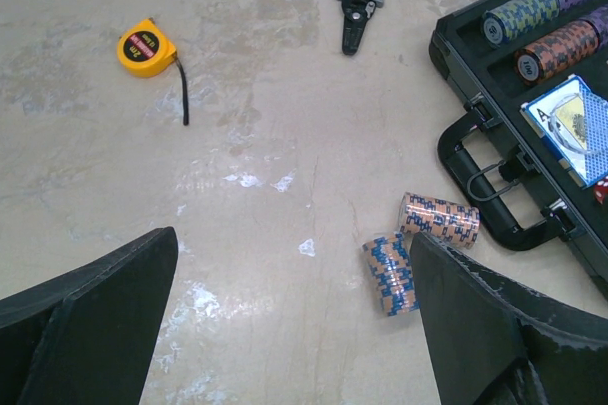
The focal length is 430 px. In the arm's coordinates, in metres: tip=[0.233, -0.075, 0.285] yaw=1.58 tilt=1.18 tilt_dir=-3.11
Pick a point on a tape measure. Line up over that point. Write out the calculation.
Tape measure: pixel (145, 47)
Going straight down, the gripper lands at: (313, 291)
Offset right in the picture: about -0.188 m
Offset up in the picture: about 0.256 m
Picture right, in the arm's axes = (cos(yaw), sin(yaw)) = (cos(1.58), sin(1.58)) = (-0.009, 1.000)
Picture up, in the arm's axes = (-sin(yaw), cos(yaw)) = (-1.000, -0.009)
Move = offset right * picture right + offset up * picture up = -0.188 * (-0.009, 1.000) + 0.256 * (-1.000, -0.009) = (-0.254, -0.190) m
Goal = tip + move = (0.233, -0.075) + (-0.254, -0.190) = (-0.021, -0.265) m
Length of the move = sqrt((-0.254)^2 + (-0.190)^2) = 0.317 m
Lined up before moving (within 0.02 m)? 0.317 >= 0.02, so no
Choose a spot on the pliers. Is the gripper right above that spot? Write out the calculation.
Pliers: pixel (357, 5)
Going straight down, the gripper lands at: (313, 291)
Offset right in the picture: about 0.048 m
Offset up in the picture: about 0.320 m
Picture right, in the arm's axes = (cos(yaw), sin(yaw)) = (cos(1.58), sin(1.58)) = (-0.009, 1.000)
Picture up, in the arm's axes = (-sin(yaw), cos(yaw)) = (-1.000, -0.009)
Move = offset right * picture right + offset up * picture up = 0.048 * (-0.009, 1.000) + 0.320 * (-1.000, -0.009) = (-0.320, 0.045) m
Goal = tip + move = (0.233, -0.075) + (-0.320, 0.045) = (-0.087, -0.030) m
Length of the move = sqrt((-0.320)^2 + 0.045^2) = 0.323 m
Lined up (within 0.02 m)? 0.323 >= 0.02, so no
